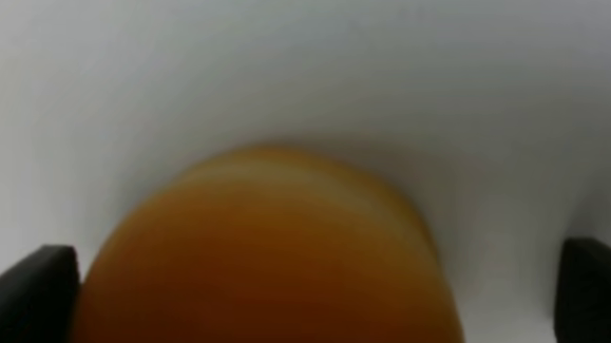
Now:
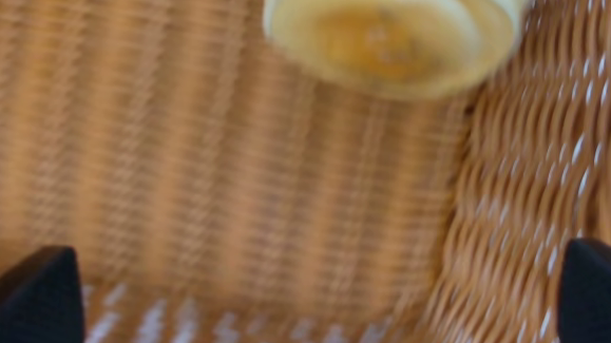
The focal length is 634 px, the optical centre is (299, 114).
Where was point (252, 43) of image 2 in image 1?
out of view
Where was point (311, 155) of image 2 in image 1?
out of view
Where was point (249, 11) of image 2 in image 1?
out of view
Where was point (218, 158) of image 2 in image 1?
out of view
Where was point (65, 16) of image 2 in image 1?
out of view
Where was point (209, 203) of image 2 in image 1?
out of view
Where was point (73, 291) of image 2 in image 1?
on the gripper
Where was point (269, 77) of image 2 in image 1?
out of view
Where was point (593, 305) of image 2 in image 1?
on the gripper
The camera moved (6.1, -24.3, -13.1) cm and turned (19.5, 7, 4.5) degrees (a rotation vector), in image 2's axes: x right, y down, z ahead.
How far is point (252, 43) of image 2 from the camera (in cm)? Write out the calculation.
In image 1: out of view, so can't triangulate
Depth ≈ 22.2 cm
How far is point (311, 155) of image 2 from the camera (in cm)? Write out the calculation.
In image 1: out of view, so can't triangulate
Depth ≈ 22.3 cm
